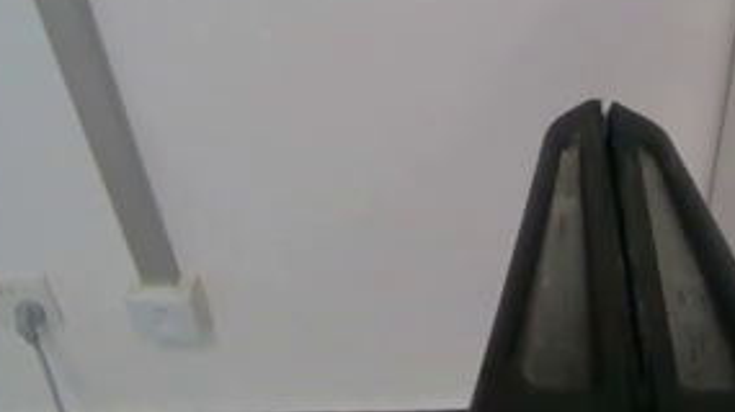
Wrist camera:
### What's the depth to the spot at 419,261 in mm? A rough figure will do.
851

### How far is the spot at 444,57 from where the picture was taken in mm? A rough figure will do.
707

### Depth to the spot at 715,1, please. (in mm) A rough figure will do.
647

